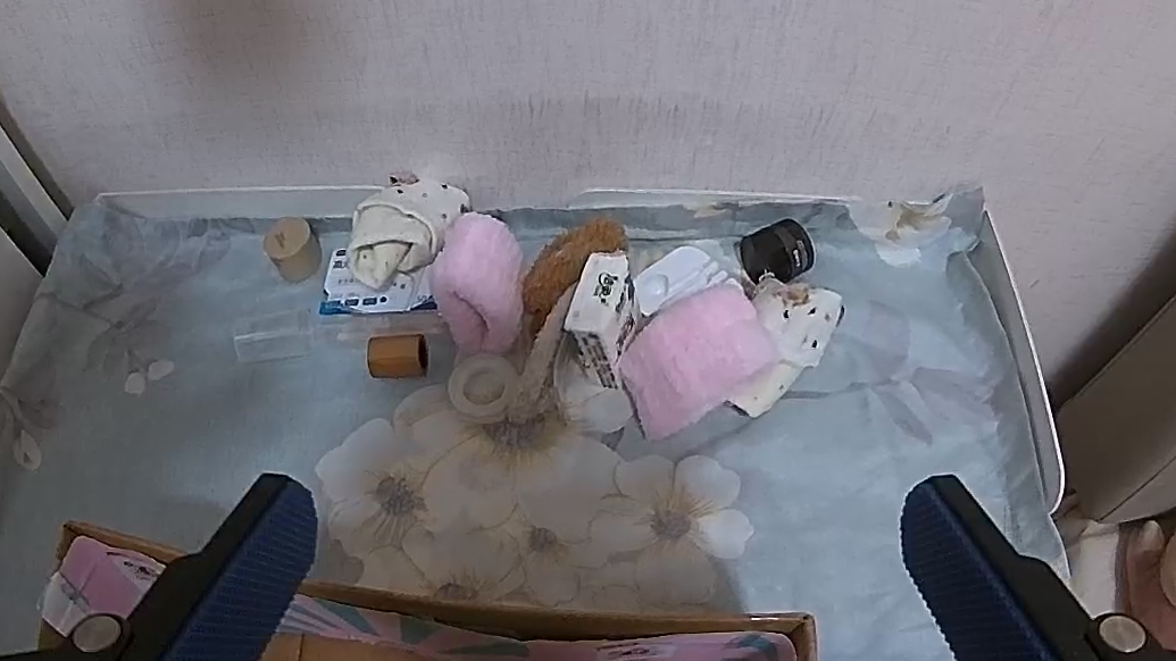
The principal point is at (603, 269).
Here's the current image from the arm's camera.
Assuming the axes x right, y down, z forward, what is the location of the pink puff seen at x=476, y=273 in centimeters relative to the camera?
=> [-6.3, -0.2, 33.9]
